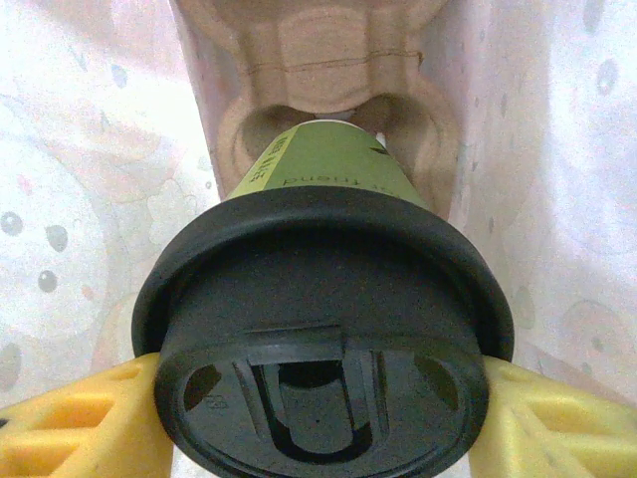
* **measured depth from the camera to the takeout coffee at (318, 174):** 3.7 in
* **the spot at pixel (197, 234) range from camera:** 2.9 in
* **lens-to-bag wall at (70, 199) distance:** 4.1 in
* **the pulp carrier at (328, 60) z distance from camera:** 6.1 in
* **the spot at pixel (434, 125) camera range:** 6.6 in
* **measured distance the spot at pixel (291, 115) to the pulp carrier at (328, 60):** 1.4 in
